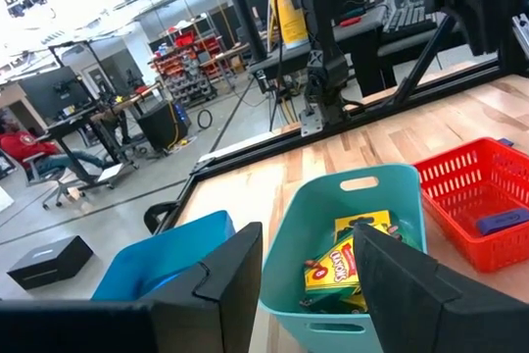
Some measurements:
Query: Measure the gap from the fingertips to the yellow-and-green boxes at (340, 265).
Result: 217 millimetres
